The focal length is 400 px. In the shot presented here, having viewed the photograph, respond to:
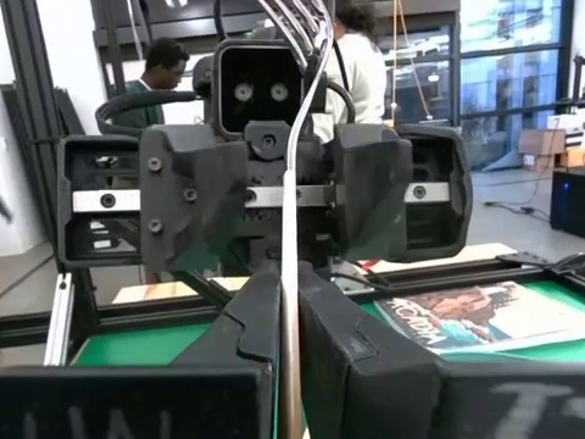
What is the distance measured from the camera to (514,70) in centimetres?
484.9

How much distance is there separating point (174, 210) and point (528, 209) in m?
4.065

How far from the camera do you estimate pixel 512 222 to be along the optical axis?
3.412 meters

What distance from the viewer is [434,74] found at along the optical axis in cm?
465.7

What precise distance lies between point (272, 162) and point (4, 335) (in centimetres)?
59.9

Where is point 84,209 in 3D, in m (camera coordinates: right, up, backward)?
(-0.089, 0.004, -0.160)

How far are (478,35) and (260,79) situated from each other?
17.589ft

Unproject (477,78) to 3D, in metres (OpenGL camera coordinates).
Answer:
(2.135, 1.641, -4.791)

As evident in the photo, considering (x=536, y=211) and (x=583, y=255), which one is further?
(x=536, y=211)

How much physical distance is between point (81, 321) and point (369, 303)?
0.427m

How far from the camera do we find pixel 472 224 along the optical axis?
3408mm

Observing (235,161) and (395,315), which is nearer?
(235,161)

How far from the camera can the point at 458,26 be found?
15.123ft

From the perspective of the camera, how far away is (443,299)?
1.941 ft

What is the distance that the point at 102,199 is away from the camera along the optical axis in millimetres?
164

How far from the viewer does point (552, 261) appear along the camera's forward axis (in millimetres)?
651

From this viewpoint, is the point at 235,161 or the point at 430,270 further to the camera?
the point at 430,270
